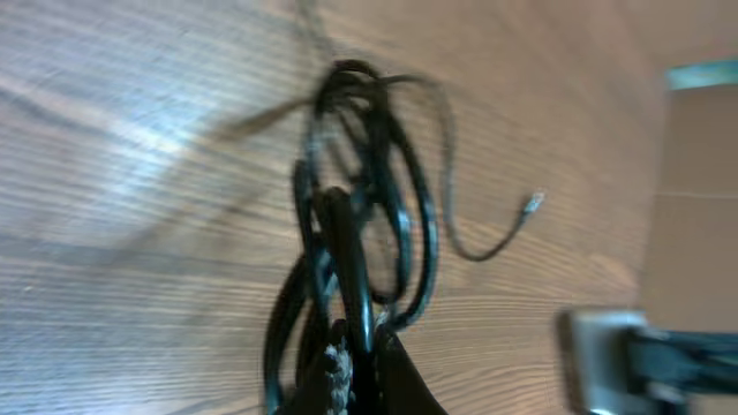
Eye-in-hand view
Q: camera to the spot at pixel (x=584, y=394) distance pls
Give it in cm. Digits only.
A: 14.0
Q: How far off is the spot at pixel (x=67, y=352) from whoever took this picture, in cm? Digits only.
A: 19.5
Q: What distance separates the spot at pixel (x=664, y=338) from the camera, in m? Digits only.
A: 0.126
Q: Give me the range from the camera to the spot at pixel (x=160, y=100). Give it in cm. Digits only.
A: 21.0
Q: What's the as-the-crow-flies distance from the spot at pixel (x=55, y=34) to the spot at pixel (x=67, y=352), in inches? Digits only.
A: 6.4
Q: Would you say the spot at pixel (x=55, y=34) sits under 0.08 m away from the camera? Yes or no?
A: No
